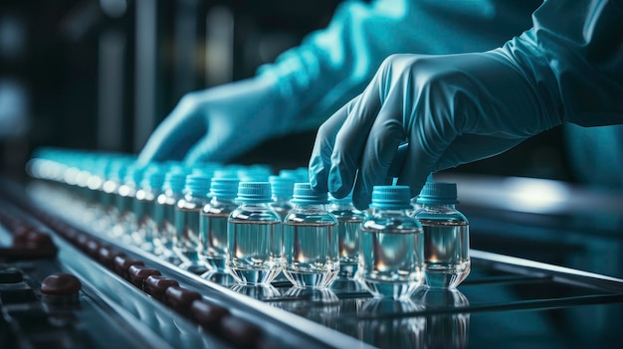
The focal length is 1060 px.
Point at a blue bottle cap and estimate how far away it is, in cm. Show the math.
Pixel: (391, 197)
Opposite edges: (372, 197), (410, 197)
Size in the image = 410 - 372 = 38 px
Physical size ~ 2.3 cm
Depth = focal length * physical size / size in the image = 1060 * 2.3 / 38 = 64.2 cm
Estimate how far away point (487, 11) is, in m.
0.979
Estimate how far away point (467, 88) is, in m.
0.717
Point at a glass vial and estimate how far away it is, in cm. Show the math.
Pixel: (391, 246)
Opposite edges: (390, 186), (391, 297)
Size in the image = sqrt((391 - 390)**2 + (297 - 186)**2) = 111 px
Physical size ~ 7.1 cm
Depth = focal length * physical size / size in the image = 1060 * 7.1 / 111 = 67.8 cm
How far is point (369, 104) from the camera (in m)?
0.743
